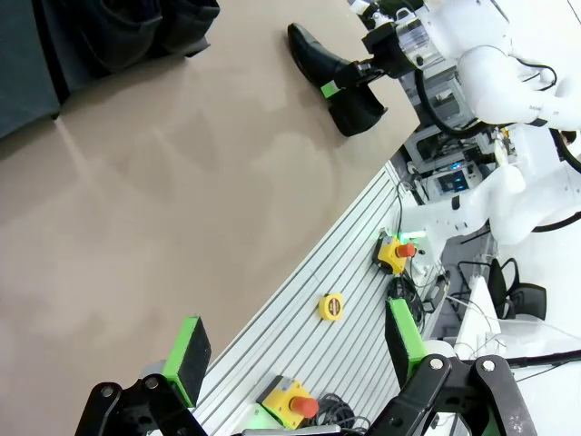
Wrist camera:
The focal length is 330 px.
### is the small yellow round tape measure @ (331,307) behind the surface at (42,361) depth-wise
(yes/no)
Yes.

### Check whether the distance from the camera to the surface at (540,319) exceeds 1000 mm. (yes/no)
Yes.

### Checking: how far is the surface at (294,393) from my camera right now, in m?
About 0.551 m.

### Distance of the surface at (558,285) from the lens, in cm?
About 247.0 cm.

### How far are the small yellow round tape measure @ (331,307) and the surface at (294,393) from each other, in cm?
About 22.0 cm.

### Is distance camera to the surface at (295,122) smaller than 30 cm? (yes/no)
No.

